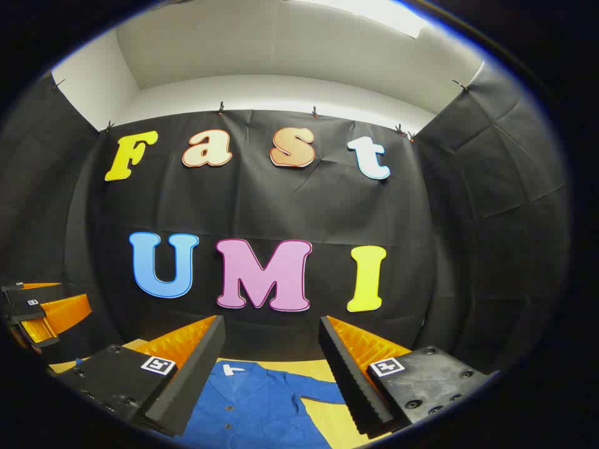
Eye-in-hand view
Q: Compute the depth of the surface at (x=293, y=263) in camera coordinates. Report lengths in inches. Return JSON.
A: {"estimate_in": 29.0}
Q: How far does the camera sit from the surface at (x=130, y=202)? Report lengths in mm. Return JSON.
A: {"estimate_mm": 631}
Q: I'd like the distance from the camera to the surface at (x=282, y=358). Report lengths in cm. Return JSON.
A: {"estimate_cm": 68.0}
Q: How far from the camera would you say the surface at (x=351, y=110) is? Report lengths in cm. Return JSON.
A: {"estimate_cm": 113.5}
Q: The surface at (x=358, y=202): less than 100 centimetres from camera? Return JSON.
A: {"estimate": true}
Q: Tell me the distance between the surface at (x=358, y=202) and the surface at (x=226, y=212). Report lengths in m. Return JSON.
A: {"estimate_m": 0.561}
